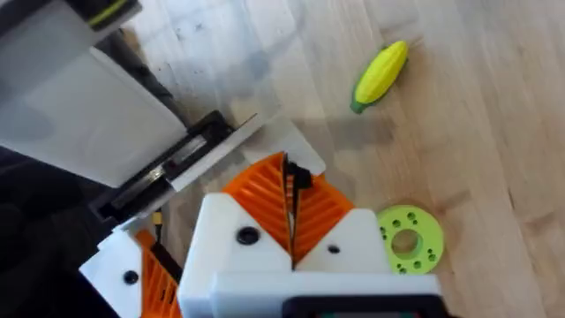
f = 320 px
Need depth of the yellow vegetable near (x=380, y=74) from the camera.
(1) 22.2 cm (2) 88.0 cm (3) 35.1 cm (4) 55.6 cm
(3)
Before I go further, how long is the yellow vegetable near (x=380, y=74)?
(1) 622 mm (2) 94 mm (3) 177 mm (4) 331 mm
(2)
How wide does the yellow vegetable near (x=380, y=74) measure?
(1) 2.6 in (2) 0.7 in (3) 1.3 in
(3)
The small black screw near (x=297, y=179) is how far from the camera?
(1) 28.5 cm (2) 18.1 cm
(2)
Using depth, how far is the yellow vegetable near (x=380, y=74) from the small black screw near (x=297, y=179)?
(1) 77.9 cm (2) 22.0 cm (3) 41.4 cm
(2)
